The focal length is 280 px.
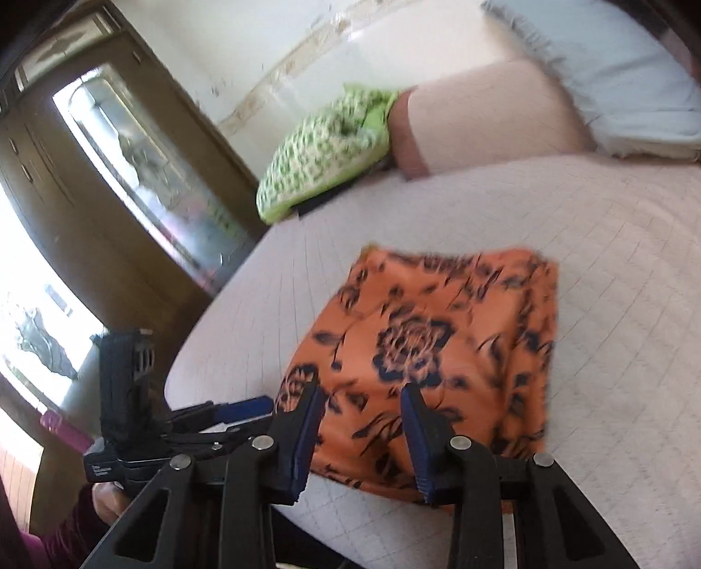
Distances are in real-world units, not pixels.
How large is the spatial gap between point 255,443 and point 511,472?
0.079m

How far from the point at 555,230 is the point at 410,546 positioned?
38.5cm

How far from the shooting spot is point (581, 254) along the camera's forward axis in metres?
0.246

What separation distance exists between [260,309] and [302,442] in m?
0.497

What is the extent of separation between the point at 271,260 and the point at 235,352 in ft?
0.984

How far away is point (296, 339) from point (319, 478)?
0.714 ft

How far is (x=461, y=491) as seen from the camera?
2.13 inches

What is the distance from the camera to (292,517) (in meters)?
0.202

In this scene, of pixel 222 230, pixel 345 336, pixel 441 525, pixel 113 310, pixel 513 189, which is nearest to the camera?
pixel 441 525

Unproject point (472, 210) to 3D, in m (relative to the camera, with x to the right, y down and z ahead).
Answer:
(0.198, -0.126, 0.422)

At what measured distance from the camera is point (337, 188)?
2.633 feet

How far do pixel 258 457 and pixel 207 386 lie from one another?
0.477 metres

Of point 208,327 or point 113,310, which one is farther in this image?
point 113,310

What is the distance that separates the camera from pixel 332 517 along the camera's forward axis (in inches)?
7.40

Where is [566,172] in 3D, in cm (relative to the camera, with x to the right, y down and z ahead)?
(37.8, -21.3, 36.3)

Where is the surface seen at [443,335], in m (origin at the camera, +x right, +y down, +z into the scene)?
(0.070, 0.038, 0.202)

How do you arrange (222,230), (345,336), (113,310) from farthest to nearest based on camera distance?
(222,230) > (113,310) > (345,336)

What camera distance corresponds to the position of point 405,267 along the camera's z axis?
303 mm

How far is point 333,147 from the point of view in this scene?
2.131 feet

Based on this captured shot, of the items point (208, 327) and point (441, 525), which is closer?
point (441, 525)

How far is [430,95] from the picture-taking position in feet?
1.648

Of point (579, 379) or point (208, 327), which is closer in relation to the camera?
point (579, 379)

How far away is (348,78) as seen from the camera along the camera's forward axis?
71.0 cm
